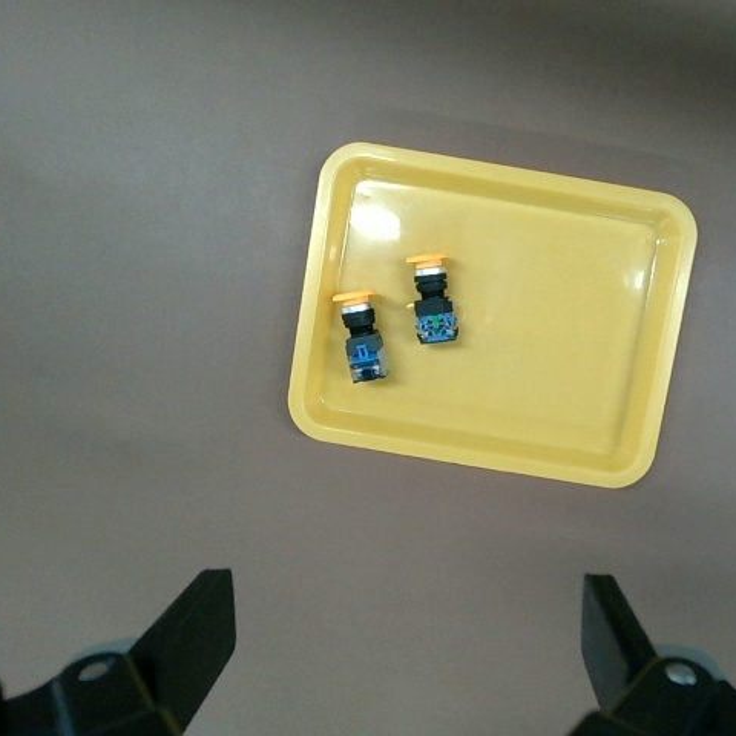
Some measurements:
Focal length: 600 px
Question: Along the gripper's pointing direction, how far is the fingertip plane from the yellow tray at 566,267?
Answer: Around 39.6 centimeters

Question: which way to nudge the arm for the yellow tray at 566,267, left or right
Answer: Right

Question: Find how much the yellow tray at 566,267 is above or below the end effector axis, per the wrist camera.
Answer: Up 10.9 centimeters

